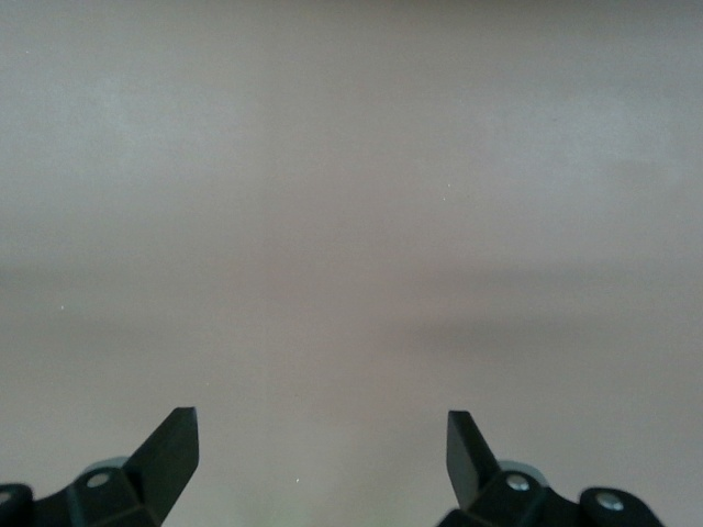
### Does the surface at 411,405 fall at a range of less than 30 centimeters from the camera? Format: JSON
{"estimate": false}

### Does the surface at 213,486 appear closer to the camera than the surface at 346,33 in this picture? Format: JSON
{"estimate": false}

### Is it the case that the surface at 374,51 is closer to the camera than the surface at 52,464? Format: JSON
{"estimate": true}

